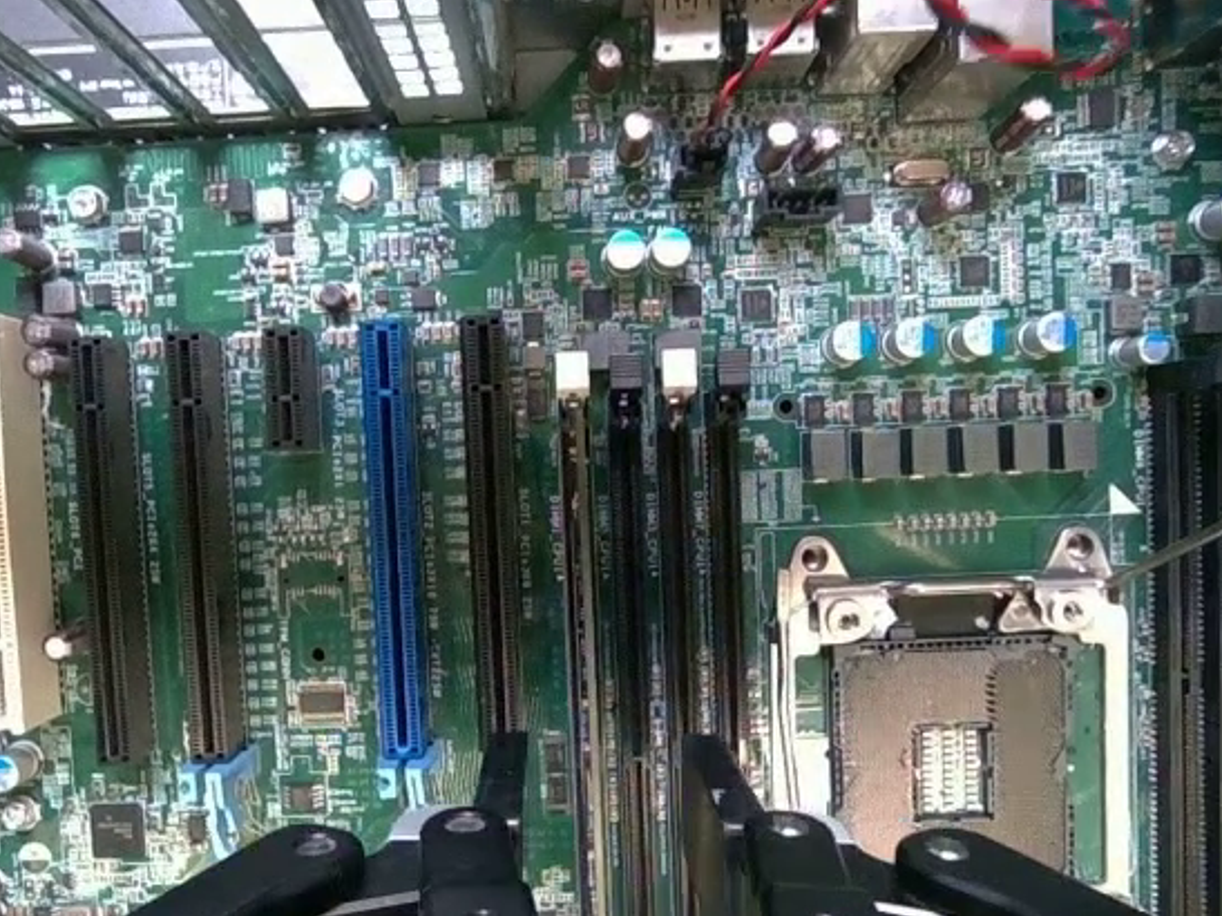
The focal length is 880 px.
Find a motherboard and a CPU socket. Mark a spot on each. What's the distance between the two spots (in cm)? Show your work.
Motherboard: pixel (320, 613), depth: about 19.1 cm
CPU socket: pixel (955, 747), depth: about 18.7 cm
Offset in the image plane: about 13.9 cm
Depth offset = 19.1 - 18.7 = 0.4 cm
Distance = sqrt(offset in the image plane^2 + depth offset^2) = sqrt(13.9^2 + 0.4^2) = 13.9 cm
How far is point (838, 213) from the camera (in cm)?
17.9
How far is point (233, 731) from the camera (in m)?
0.189
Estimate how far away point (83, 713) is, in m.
0.194
